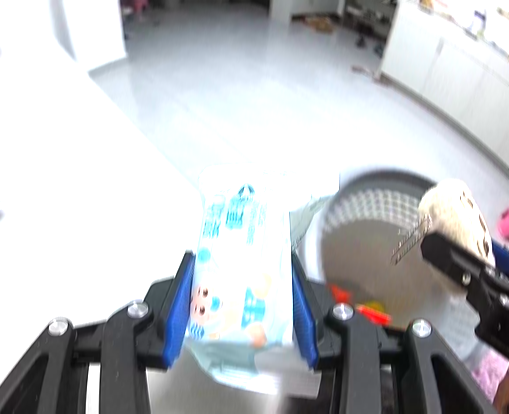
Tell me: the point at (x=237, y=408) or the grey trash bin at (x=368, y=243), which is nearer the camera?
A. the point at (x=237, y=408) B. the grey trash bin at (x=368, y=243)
A
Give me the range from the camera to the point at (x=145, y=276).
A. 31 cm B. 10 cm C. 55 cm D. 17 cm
D
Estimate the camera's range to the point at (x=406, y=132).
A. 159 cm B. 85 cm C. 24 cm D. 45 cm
A
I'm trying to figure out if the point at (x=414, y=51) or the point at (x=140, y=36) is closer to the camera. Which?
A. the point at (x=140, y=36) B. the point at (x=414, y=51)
B
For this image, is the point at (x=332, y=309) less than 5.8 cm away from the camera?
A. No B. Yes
A
